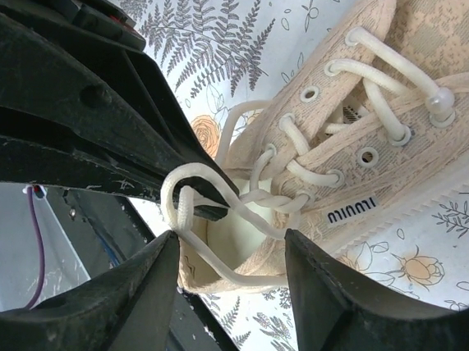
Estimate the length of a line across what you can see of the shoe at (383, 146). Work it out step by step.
Physical size ~ 8.9 cm
Edge pixels: (325, 39), (417, 209)
Apparent size = sqrt((417 - 325)**2 + (209 - 39)**2) = 193 px
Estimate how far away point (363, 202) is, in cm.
15.3
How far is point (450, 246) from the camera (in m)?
0.183
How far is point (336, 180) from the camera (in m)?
0.154
